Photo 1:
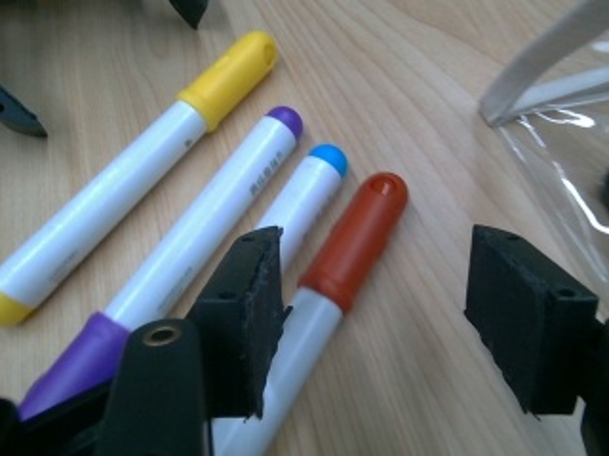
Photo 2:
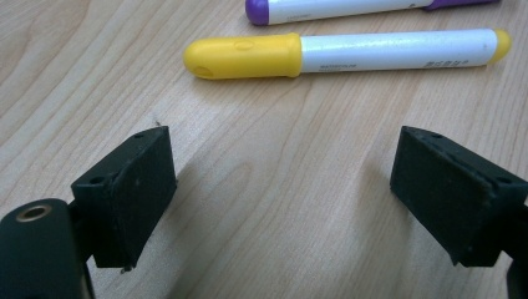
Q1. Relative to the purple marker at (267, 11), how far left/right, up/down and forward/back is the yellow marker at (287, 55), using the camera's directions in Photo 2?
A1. Right: 0.8 cm, down: 2.5 cm, back: 1.6 cm

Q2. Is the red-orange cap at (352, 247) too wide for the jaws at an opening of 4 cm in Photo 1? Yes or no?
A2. No

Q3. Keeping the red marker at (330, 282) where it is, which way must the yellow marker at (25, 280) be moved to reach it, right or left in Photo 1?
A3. Right

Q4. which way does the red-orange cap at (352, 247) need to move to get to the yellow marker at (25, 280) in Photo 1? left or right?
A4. Left

